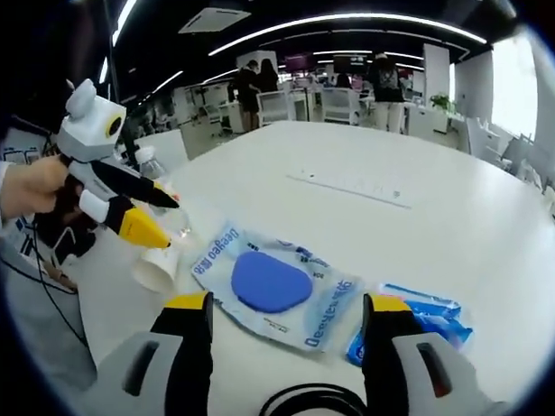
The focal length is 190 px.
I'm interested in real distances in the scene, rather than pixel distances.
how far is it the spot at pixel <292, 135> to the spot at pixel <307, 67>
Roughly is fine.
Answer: Around 292 centimeters.
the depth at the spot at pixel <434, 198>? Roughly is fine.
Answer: Around 32 centimeters.
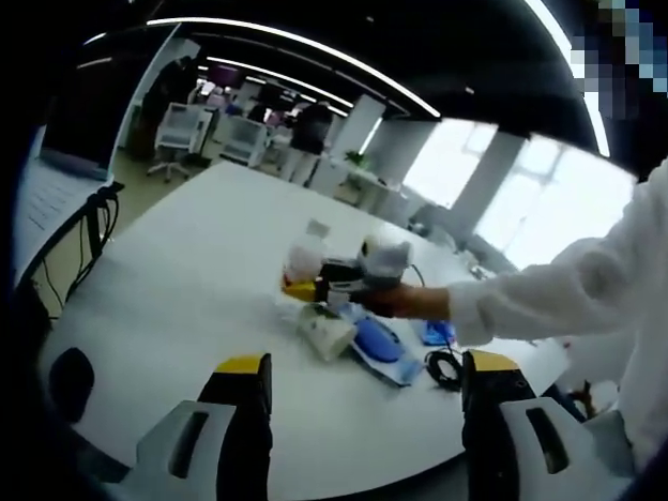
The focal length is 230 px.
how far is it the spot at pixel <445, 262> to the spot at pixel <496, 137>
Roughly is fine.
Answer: Around 287 centimeters.
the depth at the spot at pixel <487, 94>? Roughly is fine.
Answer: Around 224 centimeters.
